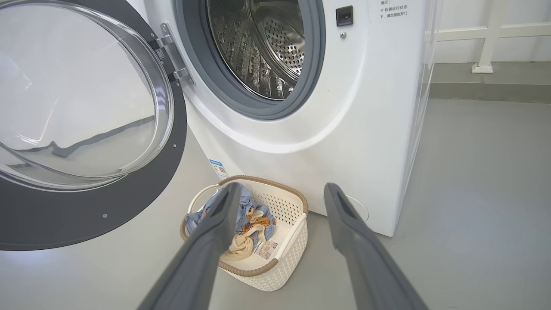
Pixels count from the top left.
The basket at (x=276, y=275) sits 0.37 meters from the camera.
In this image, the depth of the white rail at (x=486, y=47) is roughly 0.71 meters.
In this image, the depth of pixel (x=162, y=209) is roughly 0.72 meters.
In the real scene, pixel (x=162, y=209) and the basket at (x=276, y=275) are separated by 0.53 meters, point to point.
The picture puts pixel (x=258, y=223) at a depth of 0.55 meters.
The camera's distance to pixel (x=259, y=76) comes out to 0.56 meters.
